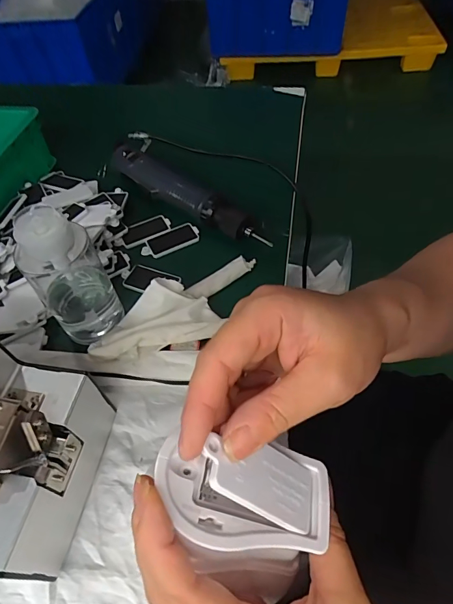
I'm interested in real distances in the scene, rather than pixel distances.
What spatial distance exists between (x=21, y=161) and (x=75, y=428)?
0.375 metres

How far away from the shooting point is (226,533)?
18.0 centimetres

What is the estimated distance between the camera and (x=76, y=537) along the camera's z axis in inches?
11.64

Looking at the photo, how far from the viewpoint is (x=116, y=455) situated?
32.8 cm

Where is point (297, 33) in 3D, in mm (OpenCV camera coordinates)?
(330, -1254, 1833)

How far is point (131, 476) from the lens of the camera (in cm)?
31.8

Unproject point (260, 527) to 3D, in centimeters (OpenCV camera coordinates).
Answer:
(1.6, 10.7, 18.6)

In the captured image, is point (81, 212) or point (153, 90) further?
point (153, 90)

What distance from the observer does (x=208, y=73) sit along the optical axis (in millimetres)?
2012

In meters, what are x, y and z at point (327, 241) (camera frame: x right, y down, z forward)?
(0.241, -0.144, 0.941)

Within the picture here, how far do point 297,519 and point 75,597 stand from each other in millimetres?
191

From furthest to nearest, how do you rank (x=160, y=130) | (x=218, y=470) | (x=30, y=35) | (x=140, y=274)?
1. (x=30, y=35)
2. (x=160, y=130)
3. (x=140, y=274)
4. (x=218, y=470)

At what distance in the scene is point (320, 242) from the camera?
37.12 inches

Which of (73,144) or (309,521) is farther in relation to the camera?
(73,144)

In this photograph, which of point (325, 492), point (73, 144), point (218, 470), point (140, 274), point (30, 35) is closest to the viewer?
point (218, 470)

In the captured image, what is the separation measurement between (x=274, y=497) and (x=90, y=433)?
0.202 meters

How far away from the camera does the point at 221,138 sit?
2.600 ft

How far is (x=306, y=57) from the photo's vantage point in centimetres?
192.6

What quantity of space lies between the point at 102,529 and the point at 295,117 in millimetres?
678

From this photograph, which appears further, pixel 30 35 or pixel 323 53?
pixel 323 53

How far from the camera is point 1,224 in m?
0.463

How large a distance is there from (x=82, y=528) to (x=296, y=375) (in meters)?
0.227

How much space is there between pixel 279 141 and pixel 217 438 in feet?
2.316
